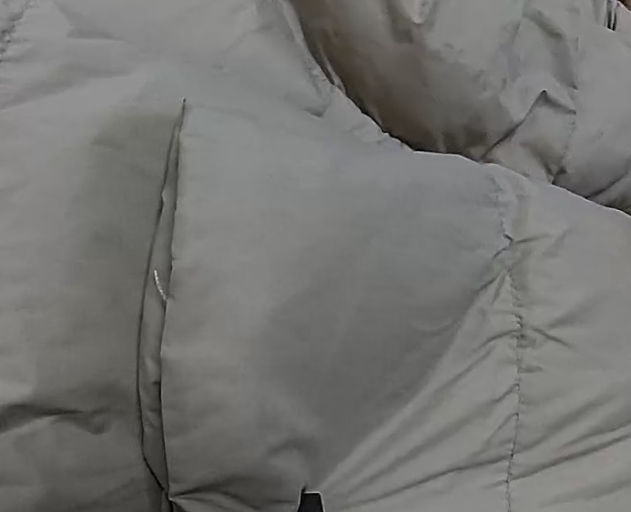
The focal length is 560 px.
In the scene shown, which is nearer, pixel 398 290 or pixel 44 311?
pixel 44 311

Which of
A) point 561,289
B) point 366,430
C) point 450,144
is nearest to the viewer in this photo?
point 366,430

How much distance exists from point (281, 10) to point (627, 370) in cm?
14.5

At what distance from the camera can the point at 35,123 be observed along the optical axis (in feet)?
0.308

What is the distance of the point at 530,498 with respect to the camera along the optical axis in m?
0.122

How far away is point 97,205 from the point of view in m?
0.095

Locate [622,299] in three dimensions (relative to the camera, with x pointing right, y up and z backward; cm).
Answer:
(9.5, -0.9, -15.6)

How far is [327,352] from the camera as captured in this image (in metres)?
0.104

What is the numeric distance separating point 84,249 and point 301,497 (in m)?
0.061

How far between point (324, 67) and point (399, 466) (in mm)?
116

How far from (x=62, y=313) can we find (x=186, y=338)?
0.071ft

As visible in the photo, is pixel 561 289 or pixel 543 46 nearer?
pixel 561 289

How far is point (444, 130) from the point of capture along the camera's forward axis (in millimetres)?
172

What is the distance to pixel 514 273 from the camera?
0.458 feet

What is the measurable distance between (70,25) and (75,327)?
0.073 meters

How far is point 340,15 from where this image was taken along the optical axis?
0.157 metres

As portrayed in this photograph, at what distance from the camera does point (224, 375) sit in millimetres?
92

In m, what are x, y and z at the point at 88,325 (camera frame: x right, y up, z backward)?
(-0.038, -0.011, -0.089)

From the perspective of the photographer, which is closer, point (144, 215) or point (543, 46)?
point (144, 215)

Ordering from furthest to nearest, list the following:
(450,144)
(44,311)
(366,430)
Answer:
1. (450,144)
2. (366,430)
3. (44,311)

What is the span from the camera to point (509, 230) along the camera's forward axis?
0.145 metres

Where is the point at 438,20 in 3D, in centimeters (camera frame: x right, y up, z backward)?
(3.7, 7.3, -15.8)
